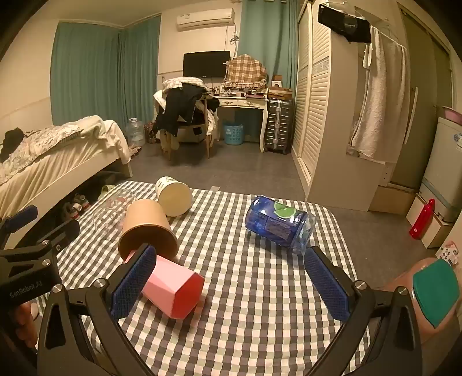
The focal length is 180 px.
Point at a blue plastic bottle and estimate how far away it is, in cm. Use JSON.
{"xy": [284, 225], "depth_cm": 26.0}
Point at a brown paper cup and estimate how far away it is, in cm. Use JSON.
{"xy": [146, 224], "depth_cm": 20.8}
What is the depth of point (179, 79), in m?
1.390
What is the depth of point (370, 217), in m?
1.166
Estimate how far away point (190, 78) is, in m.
1.502
